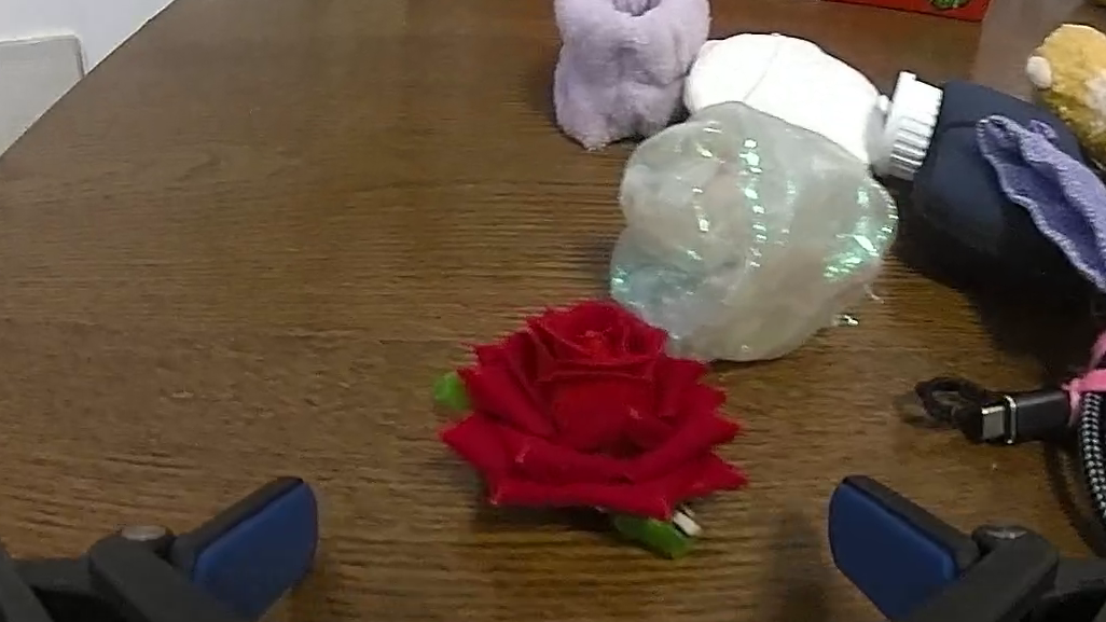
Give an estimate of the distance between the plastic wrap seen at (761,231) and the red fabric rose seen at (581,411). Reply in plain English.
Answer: The plastic wrap seen at (761,231) and the red fabric rose seen at (581,411) sit about 6 cm from each other.
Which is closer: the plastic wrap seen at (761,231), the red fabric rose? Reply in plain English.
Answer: Comparing the plastic wrap seen at (761,231) and the red fabric rose, the smaller distance from the camera belongs to the red fabric rose.
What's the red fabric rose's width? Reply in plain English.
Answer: Width-wise, the red fabric rose comes in at 5 cm.
